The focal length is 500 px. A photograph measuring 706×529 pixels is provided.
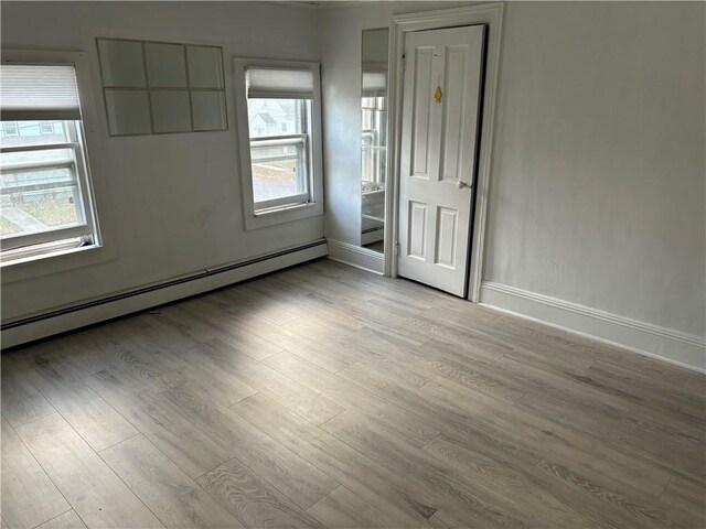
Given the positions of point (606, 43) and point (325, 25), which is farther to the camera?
point (325, 25)

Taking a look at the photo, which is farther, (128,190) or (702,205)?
(128,190)

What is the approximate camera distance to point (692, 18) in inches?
106

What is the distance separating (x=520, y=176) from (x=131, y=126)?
9.10ft

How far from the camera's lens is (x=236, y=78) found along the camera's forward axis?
4055 millimetres

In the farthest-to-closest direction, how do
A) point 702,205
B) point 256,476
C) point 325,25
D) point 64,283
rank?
point 325,25
point 64,283
point 702,205
point 256,476

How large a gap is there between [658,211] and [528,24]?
1.45m

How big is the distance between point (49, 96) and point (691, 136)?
12.5ft

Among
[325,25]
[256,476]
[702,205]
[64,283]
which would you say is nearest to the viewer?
[256,476]

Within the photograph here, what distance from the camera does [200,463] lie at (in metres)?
2.30

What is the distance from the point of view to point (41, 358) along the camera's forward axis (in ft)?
10.5

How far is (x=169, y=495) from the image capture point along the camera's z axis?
6.95 feet

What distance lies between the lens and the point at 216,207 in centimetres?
421

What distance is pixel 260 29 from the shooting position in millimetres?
4137

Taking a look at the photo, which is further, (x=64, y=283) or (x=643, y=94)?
(x=64, y=283)

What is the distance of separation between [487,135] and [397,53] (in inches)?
41.3

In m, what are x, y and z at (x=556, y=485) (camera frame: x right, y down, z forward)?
(0.88, 0.96, 2.18)

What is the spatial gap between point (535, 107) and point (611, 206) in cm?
83

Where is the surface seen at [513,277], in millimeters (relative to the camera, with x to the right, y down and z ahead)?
(1212, 96, 3795)

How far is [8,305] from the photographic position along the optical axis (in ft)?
10.7

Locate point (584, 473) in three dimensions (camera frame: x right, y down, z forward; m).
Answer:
(1.04, 0.94, 2.25)

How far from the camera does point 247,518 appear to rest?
2.01 meters

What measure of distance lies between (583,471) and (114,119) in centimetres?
350
